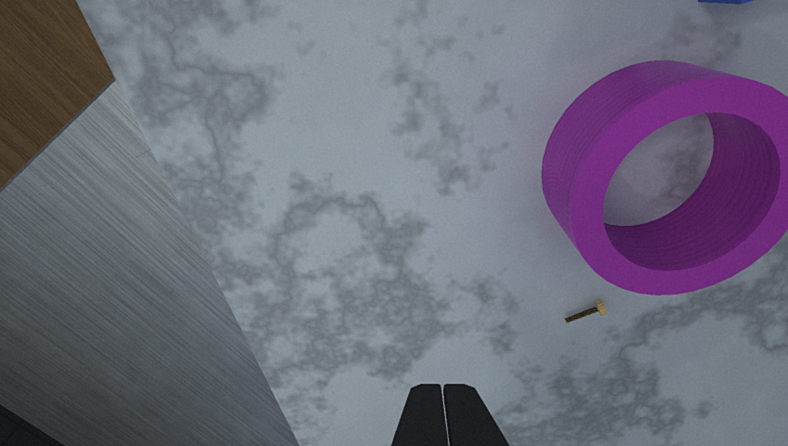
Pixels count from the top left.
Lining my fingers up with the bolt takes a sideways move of 0.108 m to the right.
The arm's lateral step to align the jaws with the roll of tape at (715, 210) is 0.153 m to the right.
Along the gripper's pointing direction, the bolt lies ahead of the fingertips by 0.151 m.
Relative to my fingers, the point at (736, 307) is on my right.
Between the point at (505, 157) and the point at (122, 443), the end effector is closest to the point at (505, 157).
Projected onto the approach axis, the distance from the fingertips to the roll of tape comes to 0.136 m.
